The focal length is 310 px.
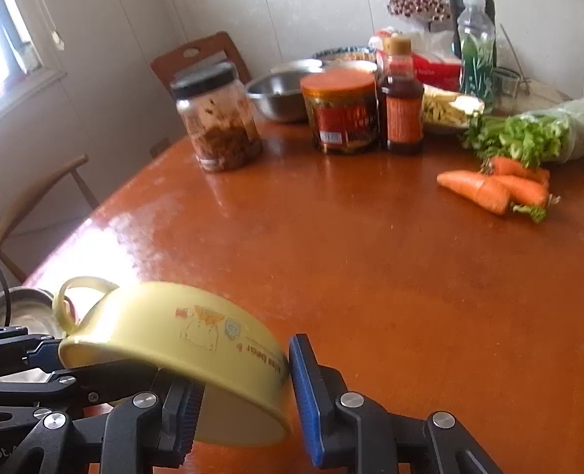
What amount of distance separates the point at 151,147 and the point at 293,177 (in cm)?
109.1

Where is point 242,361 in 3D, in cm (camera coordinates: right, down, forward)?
(-1.6, 4.1, 9.4)

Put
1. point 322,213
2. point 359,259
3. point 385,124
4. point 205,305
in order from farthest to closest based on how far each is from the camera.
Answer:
point 385,124, point 322,213, point 359,259, point 205,305

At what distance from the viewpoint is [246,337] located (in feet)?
0.34

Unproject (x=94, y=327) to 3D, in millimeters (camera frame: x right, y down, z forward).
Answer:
(-70, 32, 90)

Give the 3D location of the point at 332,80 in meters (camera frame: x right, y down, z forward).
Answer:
(0.058, -0.204, 0.362)

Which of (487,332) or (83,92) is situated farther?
(83,92)

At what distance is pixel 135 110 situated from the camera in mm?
1092

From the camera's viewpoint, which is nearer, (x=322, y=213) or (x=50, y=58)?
(x=322, y=213)

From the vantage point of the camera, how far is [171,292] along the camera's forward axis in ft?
0.34

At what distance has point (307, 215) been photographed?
12.68 inches

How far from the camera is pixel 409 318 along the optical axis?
218mm

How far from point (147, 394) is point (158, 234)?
303 mm

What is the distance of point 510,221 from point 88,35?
4.404ft

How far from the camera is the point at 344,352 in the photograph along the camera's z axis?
208 millimetres

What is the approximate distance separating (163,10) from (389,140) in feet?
4.39

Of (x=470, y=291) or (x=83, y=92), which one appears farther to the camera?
(x=83, y=92)

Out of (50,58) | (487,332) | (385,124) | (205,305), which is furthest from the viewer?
(50,58)

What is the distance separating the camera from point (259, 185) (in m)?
0.38

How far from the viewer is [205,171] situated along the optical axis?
1.428 feet

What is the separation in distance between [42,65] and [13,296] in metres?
0.98

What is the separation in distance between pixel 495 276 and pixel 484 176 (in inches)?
4.36

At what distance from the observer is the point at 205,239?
323 millimetres
